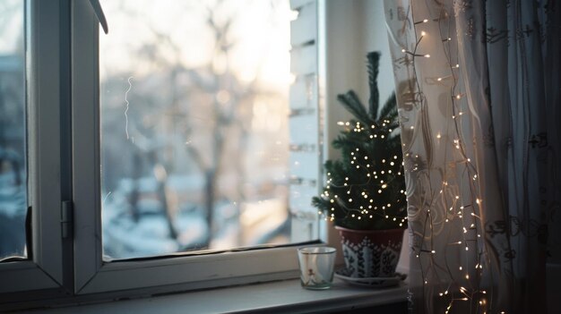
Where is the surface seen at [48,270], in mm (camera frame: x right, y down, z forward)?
(-530, 260, 1417)

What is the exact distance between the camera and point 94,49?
57.7 inches

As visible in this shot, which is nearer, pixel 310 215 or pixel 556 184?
pixel 556 184

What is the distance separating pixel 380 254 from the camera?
5.15 feet

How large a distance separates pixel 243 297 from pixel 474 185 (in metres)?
0.60

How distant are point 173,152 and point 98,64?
0.28m

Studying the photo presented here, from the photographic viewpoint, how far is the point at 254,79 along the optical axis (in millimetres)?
1697

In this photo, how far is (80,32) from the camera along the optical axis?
4.76ft

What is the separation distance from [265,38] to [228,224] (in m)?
0.52

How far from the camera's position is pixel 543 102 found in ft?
4.52

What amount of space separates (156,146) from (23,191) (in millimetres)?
328

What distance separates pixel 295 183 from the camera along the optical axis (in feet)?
5.83

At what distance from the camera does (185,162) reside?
5.22ft

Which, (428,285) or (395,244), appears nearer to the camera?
(428,285)

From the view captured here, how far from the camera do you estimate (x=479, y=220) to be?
135 cm

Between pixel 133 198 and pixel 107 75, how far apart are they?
31 centimetres

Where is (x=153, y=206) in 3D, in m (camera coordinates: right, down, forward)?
(-0.32, 0.12, 1.55)

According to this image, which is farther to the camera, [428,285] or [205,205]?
[205,205]

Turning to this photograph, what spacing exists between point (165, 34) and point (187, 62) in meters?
0.09

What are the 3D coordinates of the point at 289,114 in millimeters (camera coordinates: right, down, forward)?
(27, -122, 1763)

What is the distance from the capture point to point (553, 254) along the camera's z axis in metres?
1.39
